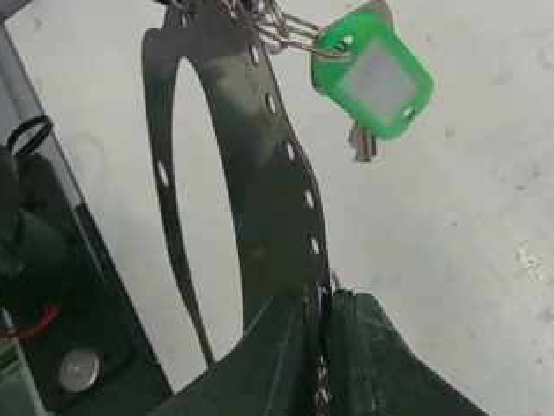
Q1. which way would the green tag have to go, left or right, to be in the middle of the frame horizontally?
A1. left

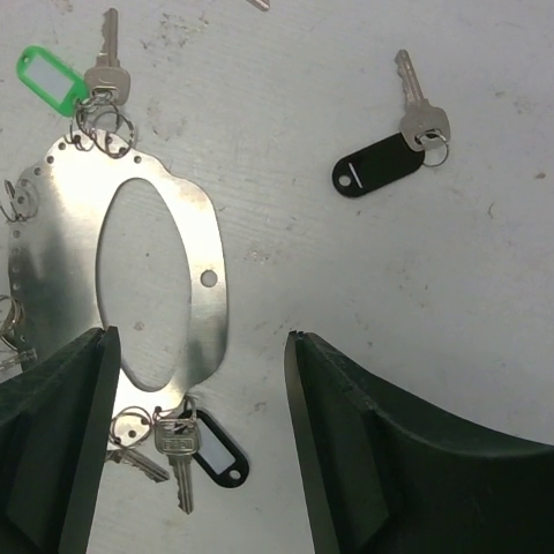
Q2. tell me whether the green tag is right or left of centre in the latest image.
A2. left

